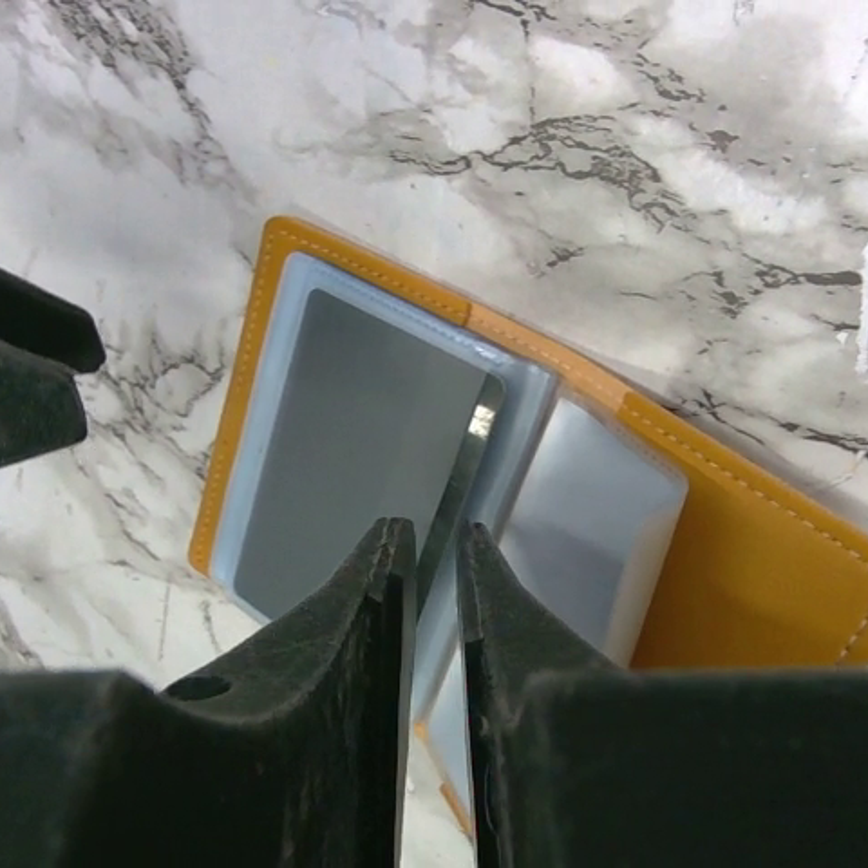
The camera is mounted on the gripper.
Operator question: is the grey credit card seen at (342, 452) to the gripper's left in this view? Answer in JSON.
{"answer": true}
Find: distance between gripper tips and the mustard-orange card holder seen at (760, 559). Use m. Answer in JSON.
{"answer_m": 0.060}
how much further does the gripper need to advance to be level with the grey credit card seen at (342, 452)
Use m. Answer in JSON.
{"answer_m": 0.035}
